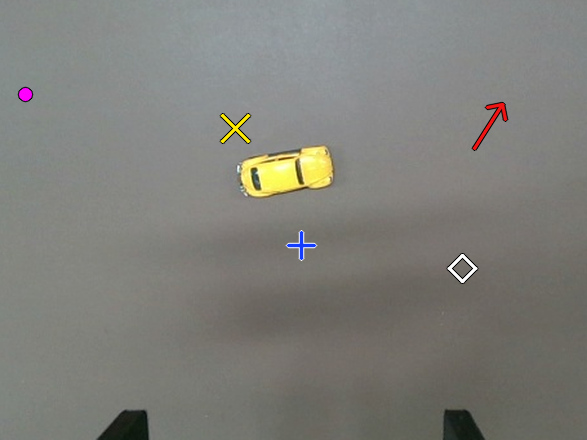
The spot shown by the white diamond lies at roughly 0.612 meters from the camera.
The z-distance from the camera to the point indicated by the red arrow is 0.563 meters.
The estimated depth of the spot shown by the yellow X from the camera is 0.586 meters.
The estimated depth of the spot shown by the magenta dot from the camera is 0.588 meters.
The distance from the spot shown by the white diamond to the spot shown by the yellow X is 0.324 meters.
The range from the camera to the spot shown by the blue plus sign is 0.616 meters.
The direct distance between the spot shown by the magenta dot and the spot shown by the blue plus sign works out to 0.359 meters.
